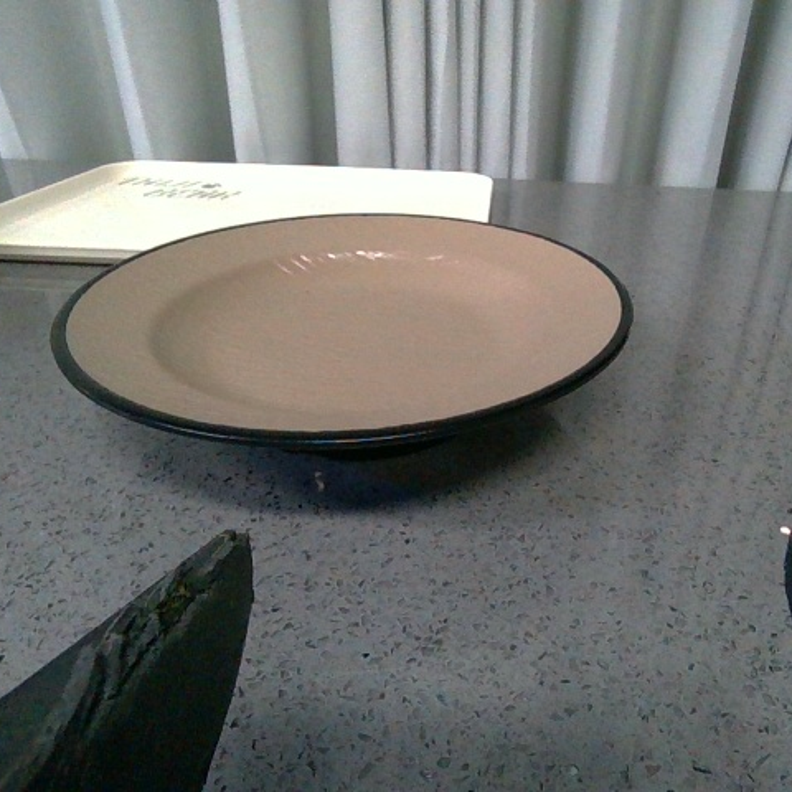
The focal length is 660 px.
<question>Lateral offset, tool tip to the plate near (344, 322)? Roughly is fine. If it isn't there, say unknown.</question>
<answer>Roughly 6cm left for the plate near (344, 322).</answer>
